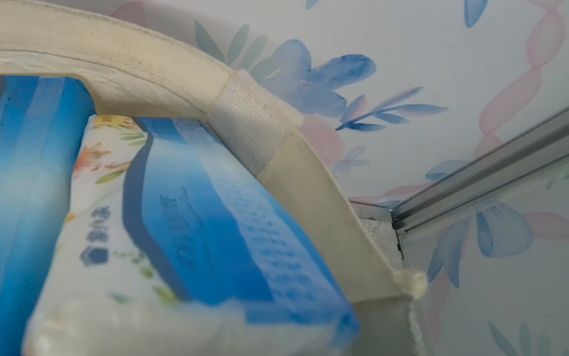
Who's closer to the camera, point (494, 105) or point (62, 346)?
point (62, 346)

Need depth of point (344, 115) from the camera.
15.7 in

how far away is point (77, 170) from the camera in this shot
4.9 in

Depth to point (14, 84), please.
5.6 in

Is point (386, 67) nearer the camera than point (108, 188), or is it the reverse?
point (108, 188)

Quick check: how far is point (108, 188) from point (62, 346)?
2.3 in

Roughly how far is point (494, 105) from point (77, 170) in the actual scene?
16.4 in

